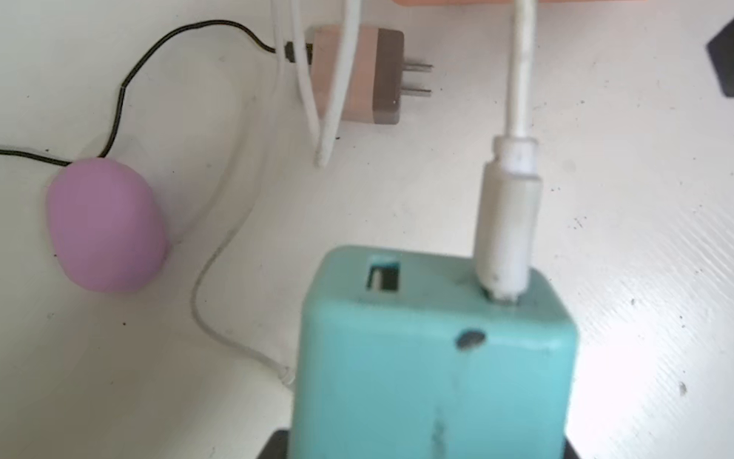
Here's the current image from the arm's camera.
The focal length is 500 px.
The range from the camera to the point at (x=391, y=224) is 25 cm.
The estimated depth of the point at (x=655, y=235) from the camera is 25 cm.
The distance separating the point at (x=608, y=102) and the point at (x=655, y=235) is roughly 7 cm.
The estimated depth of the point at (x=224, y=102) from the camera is 26 cm.
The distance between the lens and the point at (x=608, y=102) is 25 cm.
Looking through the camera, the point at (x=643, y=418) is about 24 cm away.
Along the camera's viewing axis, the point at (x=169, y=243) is 26 cm out.
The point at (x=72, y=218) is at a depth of 23 cm.
